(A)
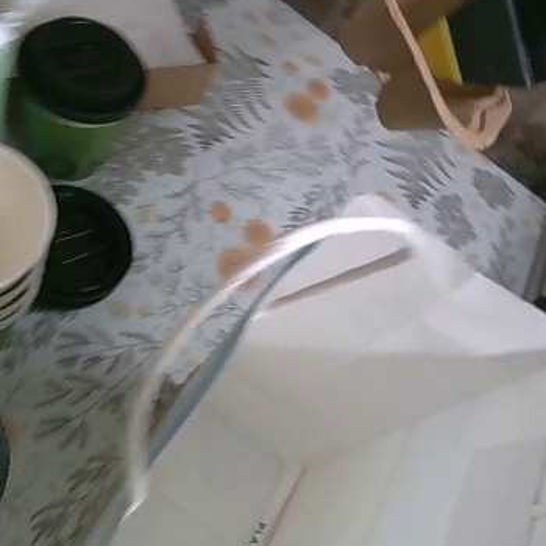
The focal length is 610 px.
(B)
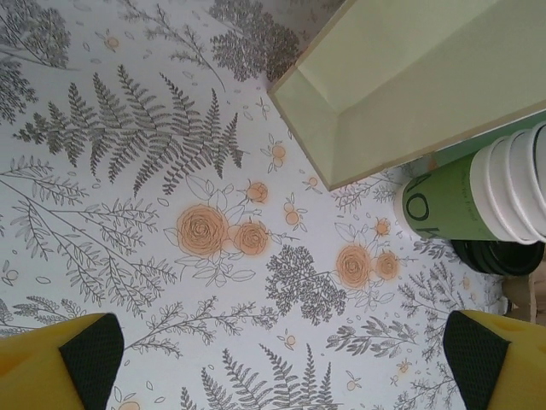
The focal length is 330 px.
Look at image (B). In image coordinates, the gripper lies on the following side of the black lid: left.
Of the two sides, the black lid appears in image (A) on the left.
